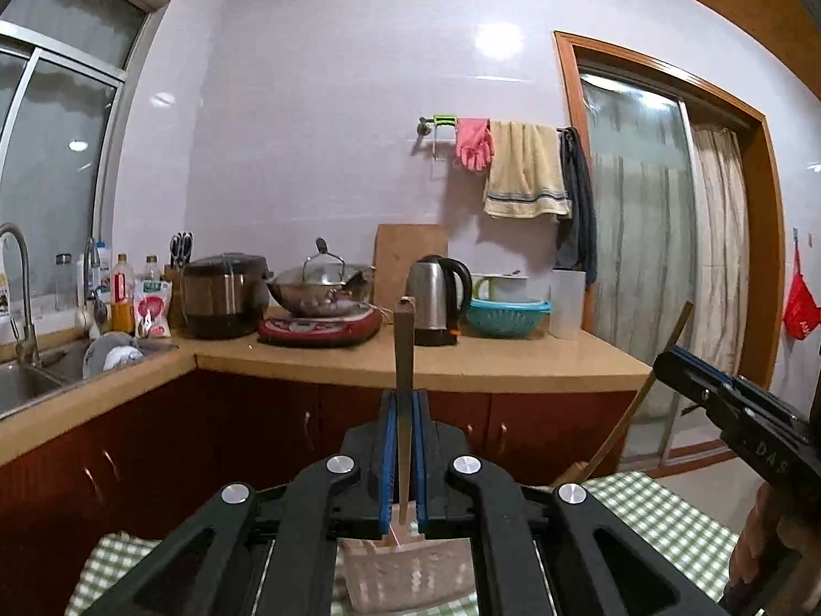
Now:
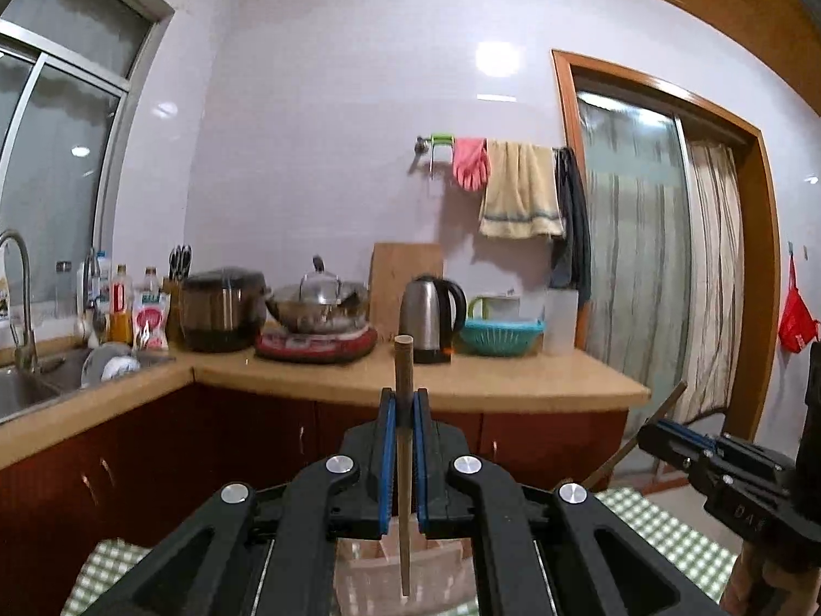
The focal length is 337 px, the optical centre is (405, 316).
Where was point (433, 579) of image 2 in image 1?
[446, 566]
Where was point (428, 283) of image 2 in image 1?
[433, 264]
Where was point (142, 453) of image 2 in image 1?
[145, 443]
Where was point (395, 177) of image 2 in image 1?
[398, 159]
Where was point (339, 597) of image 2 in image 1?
[349, 587]
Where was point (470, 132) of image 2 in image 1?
[473, 113]
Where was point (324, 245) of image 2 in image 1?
[327, 227]
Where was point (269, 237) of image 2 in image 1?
[270, 221]
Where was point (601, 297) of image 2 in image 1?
[606, 278]
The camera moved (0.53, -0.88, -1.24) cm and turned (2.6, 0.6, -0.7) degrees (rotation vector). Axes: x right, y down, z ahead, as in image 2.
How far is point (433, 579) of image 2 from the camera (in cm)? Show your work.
Match in image 1: (446, 566)
Lens distortion: too large to triangulate
Estimated depth ≈ 28.8 cm
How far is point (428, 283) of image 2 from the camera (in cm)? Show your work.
Match in image 1: (433, 264)
Lens distortion: small
With the camera's turn undone = (433, 264) rotated by (-2.6, -0.6, 0.7) degrees = (430, 280)
Parallax in y = 280 − 283 = -3 px, too small to triangulate
Estimated depth ≈ 88.0 cm
